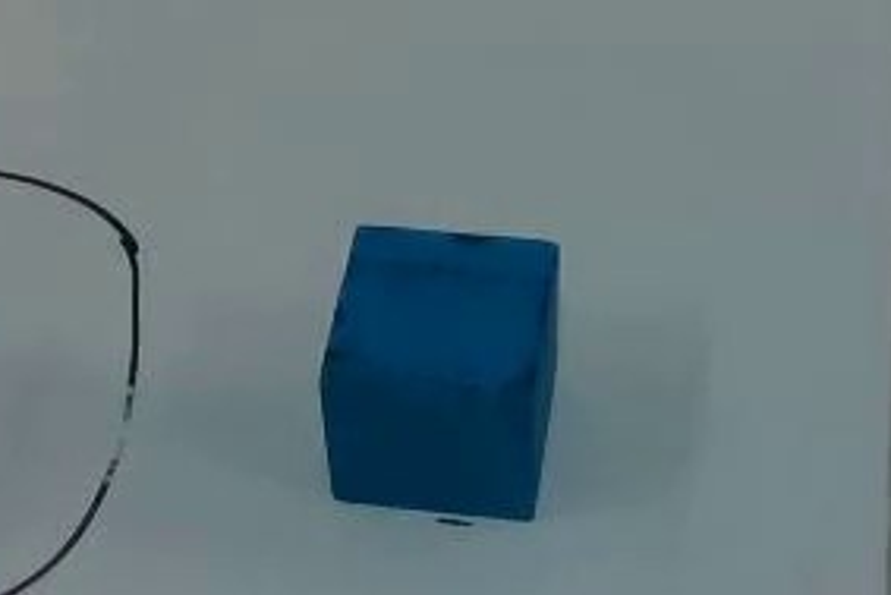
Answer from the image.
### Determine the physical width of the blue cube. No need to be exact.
2in

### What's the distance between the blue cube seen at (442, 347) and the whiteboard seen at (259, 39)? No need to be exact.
8in

